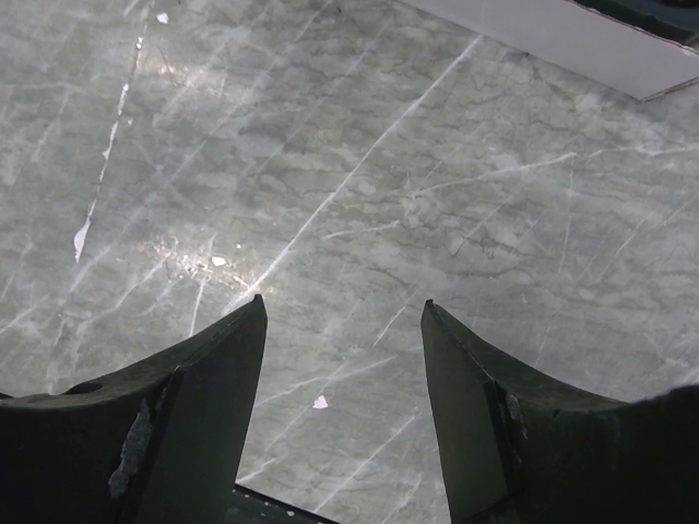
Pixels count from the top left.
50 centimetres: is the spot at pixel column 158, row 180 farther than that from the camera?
No.

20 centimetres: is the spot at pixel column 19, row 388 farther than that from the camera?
Yes.

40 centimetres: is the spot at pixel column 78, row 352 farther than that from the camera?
No.

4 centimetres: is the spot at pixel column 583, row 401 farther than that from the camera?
Yes.

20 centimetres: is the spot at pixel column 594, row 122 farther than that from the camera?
Yes.

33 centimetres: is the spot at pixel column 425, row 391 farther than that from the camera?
No.

